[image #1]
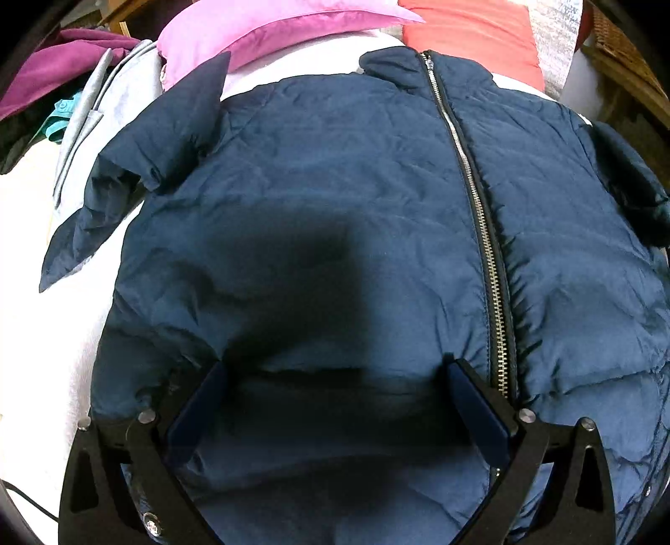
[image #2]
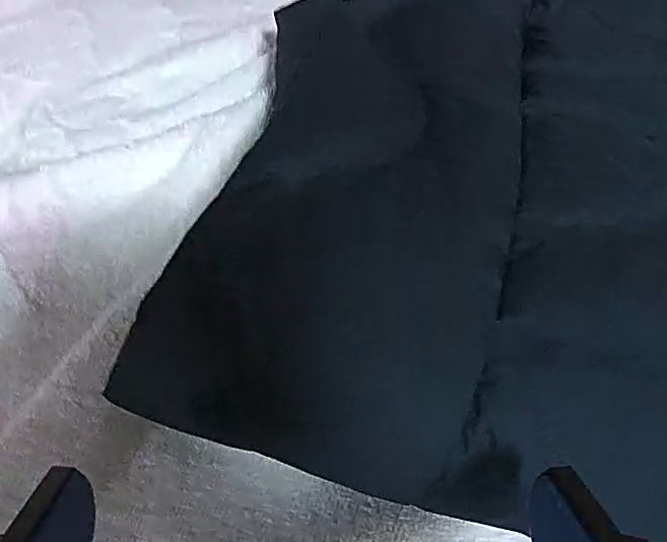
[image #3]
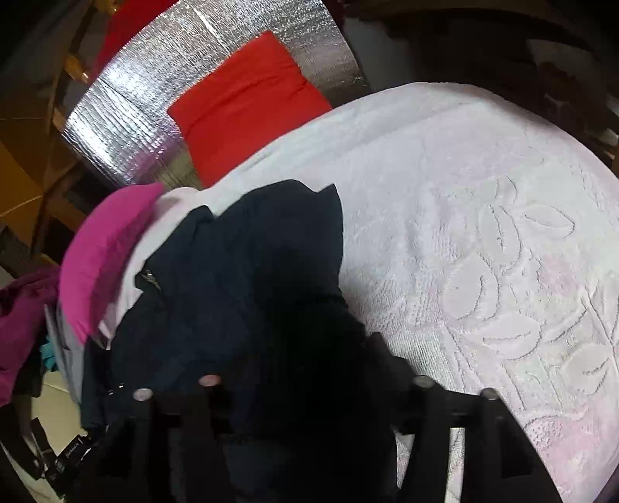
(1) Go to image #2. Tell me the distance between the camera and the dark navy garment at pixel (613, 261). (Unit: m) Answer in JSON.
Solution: {"estimate_m": 0.142}
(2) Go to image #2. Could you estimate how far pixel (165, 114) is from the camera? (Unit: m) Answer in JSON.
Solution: {"estimate_m": 0.263}
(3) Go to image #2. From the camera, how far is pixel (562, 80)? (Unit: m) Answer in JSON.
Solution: {"estimate_m": 0.198}
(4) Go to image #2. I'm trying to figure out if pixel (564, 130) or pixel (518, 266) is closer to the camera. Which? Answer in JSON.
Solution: {"estimate": "pixel (518, 266)"}
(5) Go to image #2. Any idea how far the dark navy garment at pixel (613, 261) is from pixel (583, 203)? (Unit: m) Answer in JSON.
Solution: {"estimate_m": 0.021}
